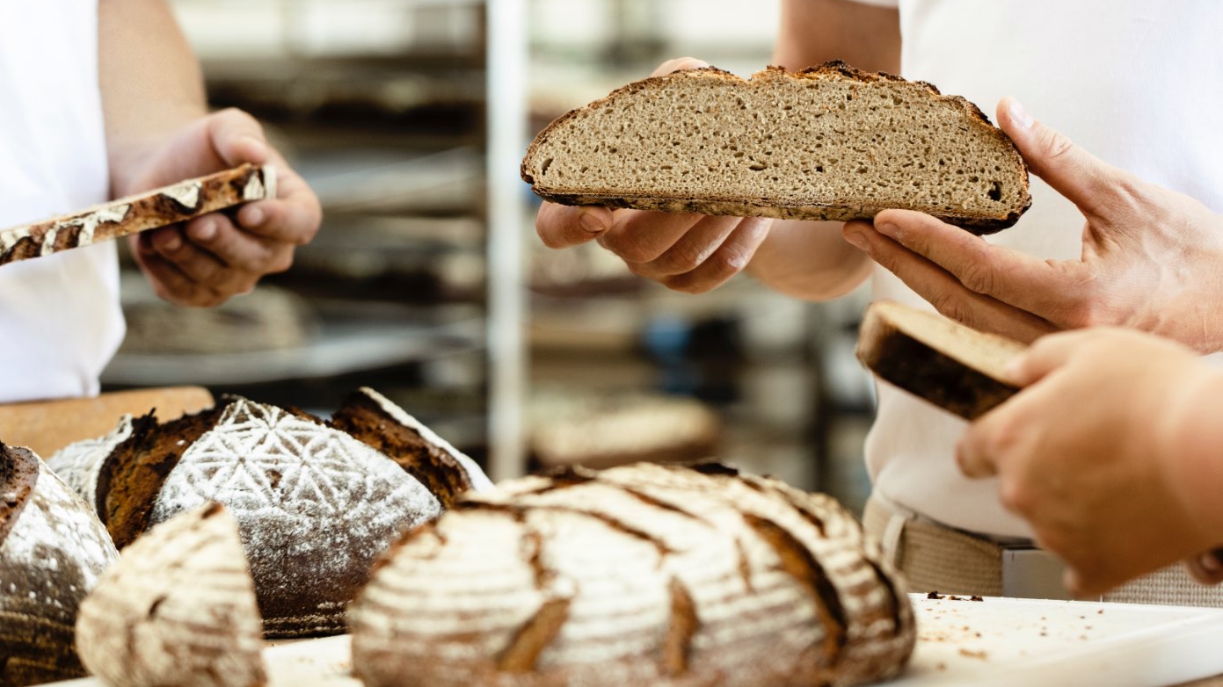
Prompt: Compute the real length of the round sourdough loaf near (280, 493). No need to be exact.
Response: 21 cm

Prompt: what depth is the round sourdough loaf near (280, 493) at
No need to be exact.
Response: 90 cm

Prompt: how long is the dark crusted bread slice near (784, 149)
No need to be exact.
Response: 25 cm

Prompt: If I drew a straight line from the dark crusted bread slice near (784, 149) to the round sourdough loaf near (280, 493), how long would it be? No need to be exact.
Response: 31 cm

